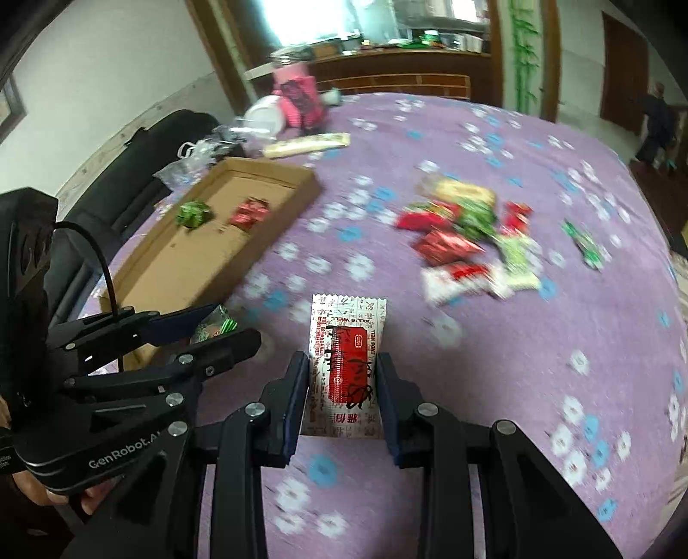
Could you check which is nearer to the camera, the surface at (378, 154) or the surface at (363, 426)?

The surface at (363, 426).

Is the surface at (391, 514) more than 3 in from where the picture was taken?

Yep.

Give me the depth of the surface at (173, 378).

3.4 in.

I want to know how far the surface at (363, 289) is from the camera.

8.7 in.

